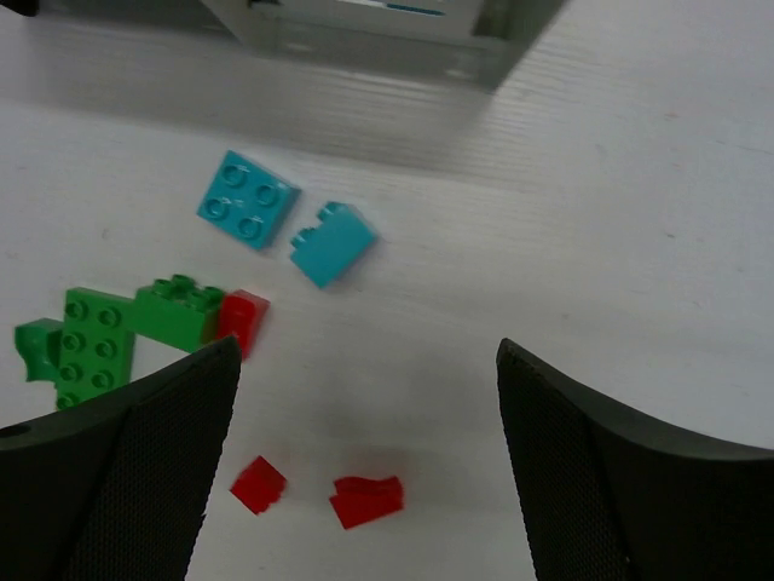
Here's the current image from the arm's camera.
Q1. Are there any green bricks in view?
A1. Yes, there are green bricks on the left side.

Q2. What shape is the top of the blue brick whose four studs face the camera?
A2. Roughly square

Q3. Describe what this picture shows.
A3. Blue, green and red toy building bricks lie scattered on a pale surface, with two dark gripper fingers reaching in from the bottom corners.

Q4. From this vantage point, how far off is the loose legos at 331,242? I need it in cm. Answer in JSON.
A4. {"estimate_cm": 19.2}

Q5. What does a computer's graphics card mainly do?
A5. It mainly produces the images that are shown on the screen.

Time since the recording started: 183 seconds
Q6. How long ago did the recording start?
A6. The recording started 183 seconds ago.

